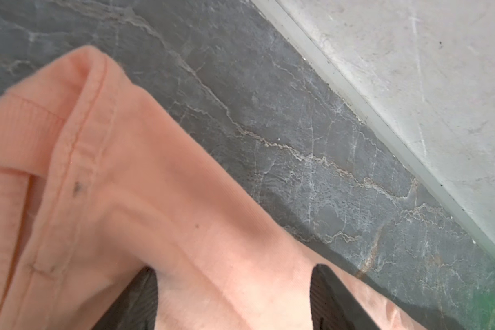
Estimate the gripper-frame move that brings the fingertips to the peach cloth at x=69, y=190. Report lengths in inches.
1.9 inches left, 1.4 inches up and 0.2 inches forward, relative to the hand.
